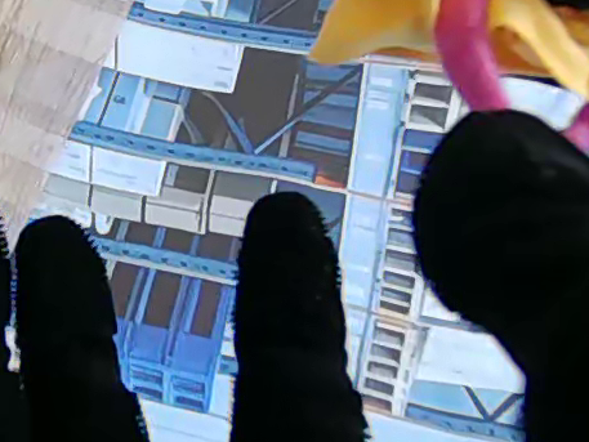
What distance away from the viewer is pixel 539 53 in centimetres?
13.9

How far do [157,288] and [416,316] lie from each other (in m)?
0.18

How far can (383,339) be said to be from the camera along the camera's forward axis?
1.703 feet

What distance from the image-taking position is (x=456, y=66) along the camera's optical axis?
137 mm

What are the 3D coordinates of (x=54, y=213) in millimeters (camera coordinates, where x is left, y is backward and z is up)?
(183, -520, 6)

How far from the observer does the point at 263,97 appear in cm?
62.0

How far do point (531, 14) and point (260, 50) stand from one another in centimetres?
53.3

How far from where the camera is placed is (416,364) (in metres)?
0.52

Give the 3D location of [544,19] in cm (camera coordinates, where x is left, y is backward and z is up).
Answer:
(-4.1, -13.9, 3.5)

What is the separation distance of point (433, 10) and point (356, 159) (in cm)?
46.6

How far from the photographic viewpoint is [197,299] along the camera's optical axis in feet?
1.65

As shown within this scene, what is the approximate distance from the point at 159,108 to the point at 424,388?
296mm

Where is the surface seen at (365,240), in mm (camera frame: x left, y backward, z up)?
(-47, -560, -14)

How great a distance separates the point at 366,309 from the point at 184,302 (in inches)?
4.99

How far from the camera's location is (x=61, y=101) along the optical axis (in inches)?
19.64

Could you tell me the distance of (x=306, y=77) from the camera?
0.64 m

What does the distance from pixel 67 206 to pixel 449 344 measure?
289mm

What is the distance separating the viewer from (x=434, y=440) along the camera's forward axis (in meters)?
0.49
